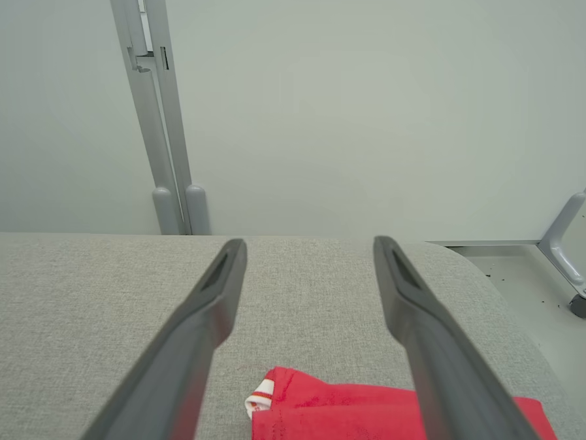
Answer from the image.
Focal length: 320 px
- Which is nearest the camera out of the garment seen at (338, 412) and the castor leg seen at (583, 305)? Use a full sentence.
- Between the garment seen at (338, 412) and the castor leg seen at (583, 305), the lens is nearest to the garment.
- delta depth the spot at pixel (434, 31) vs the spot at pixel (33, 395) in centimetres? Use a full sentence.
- The depth gap between the spot at pixel (33, 395) and the farther spot at pixel (434, 31) is 23.1 cm.
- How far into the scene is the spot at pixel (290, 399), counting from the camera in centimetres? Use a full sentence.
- From where the picture was taken, the spot at pixel (290, 399) is about 20.9 cm away.
